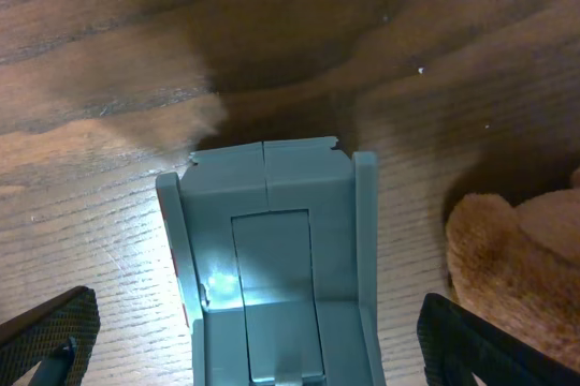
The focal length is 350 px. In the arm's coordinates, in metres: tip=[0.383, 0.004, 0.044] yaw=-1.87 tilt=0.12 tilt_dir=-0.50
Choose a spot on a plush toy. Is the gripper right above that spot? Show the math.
Plush toy: at (524, 248)
Spot straight below the gripper: (251, 312)
Offset right in the picture ≈ 0.084 m
Offset up in the picture ≈ 0.015 m
Picture right, in the arm's axes = (cos(yaw), sin(yaw)) = (cos(-1.87), sin(-1.87)) = (-0.295, -0.956)
Picture up, in the arm's axes = (-sin(yaw), cos(yaw)) = (0.956, -0.295)
Move = offset right × picture right + offset up × picture up = 0.084 × (-0.295, -0.956) + 0.015 × (0.956, -0.295) = (-0.010, -0.085) m
New position = tip + move = (0.383, 0.004) + (-0.010, -0.085) = (0.373, -0.081) m
Distance to move = √((-0.010)² + (-0.085)²) = 0.086 m
Lined up (within 0.02 m)? 0.086 ≥ 0.02, so no
